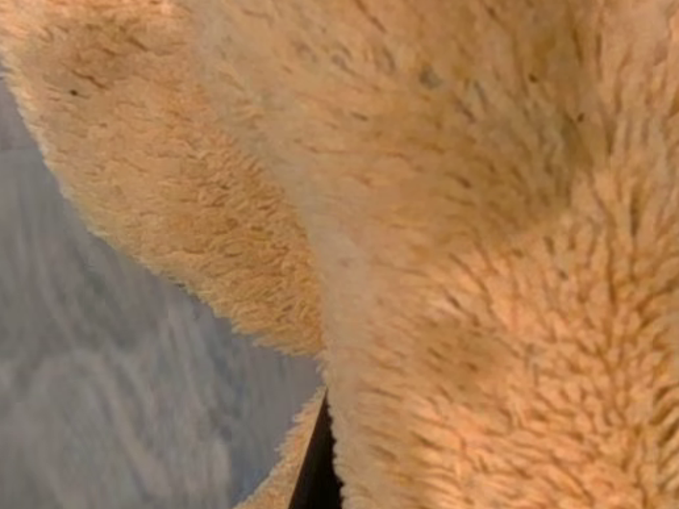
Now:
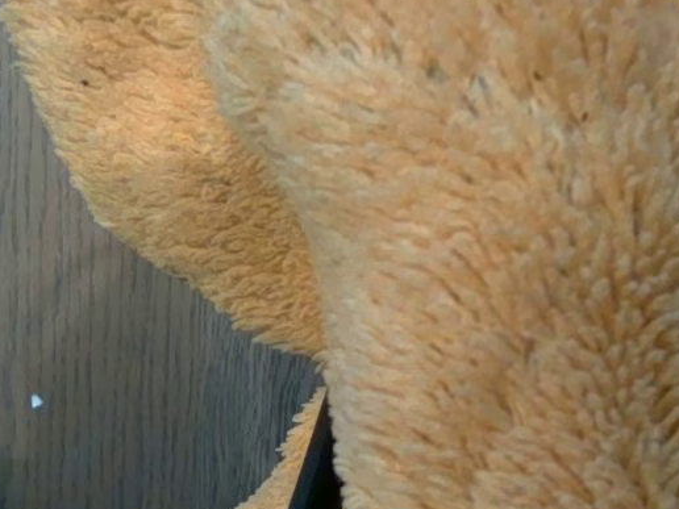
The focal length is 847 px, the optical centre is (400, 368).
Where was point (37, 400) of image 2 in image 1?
out of view
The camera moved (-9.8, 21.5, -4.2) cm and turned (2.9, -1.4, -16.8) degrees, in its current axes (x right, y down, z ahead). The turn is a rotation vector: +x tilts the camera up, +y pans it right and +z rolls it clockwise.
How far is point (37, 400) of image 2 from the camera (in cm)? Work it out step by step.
In image 1: out of view, so can't triangulate
Depth ≈ 49.1 cm
